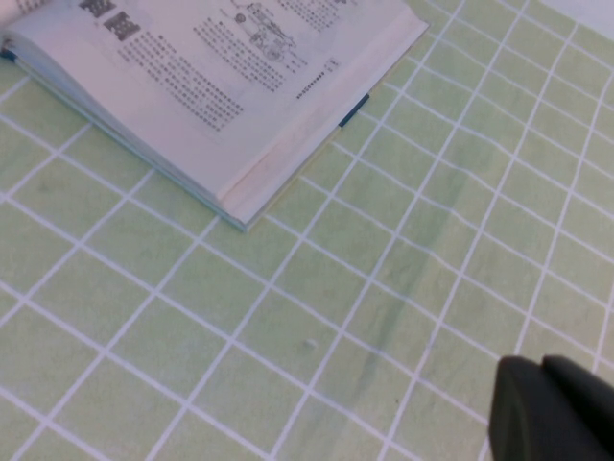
Find the distance between pixel (428,400) and the camera.
Answer: 31.8 cm.
Does pixel (389,189) lie farther from the camera than pixel (315,300)? (yes/no)
Answer: Yes.
Range to pixel (126,34)?
Answer: 36.0 cm.
Need to know the nearer one: pixel (154,218) or pixel (224,41).
Answer: Pixel (154,218).
